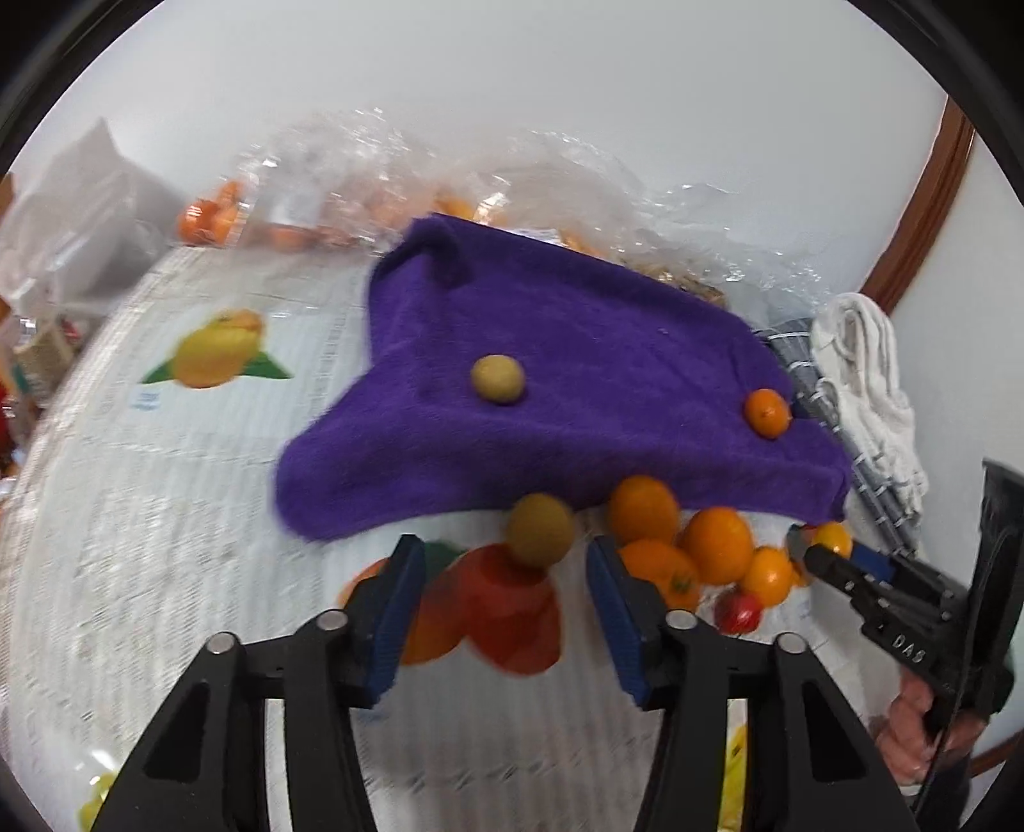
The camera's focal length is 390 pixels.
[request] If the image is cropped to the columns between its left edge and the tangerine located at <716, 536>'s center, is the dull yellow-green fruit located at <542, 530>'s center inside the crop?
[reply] yes
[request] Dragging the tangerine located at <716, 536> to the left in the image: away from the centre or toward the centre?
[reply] toward the centre
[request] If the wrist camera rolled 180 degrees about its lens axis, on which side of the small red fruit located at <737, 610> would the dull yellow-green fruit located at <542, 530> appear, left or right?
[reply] right
